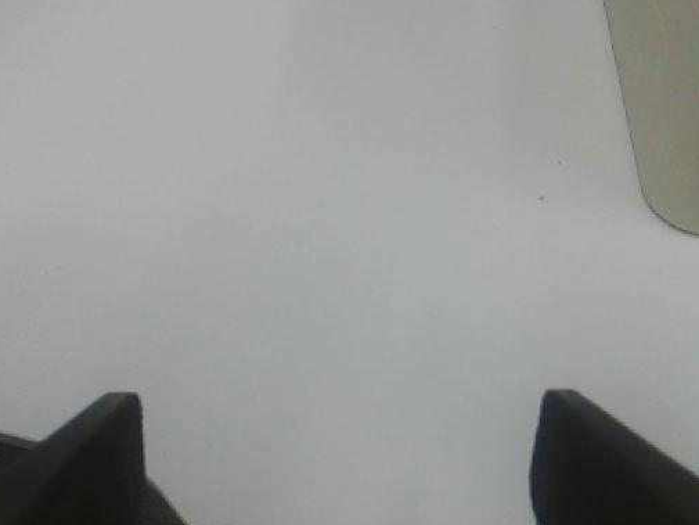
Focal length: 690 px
Query: whats closer to the camera the surface at column 551, row 71 or the surface at column 504, row 287
Result: Closer: the surface at column 504, row 287
Query: whats closer to the camera the surface at column 94, row 74 or the surface at column 164, row 274
Result: Closer: the surface at column 164, row 274
Query: How far back from the lens is the surface at column 284, row 121? [centimeters]
Result: Maybe 42.8 centimeters.
Query: How far away does the surface at column 206, row 140 sit from the point where this was shot? [centimeters]
Result: Roughly 41.6 centimeters.
Query: What's the camera depth reading for the surface at column 432, row 212? [centimeters]
Result: The surface at column 432, row 212 sits about 39.9 centimeters away.
Query: Find the distance between the surface at column 206, row 140 and the surface at column 504, row 287. [centimeters]
Result: Straight line: 19.5 centimeters.
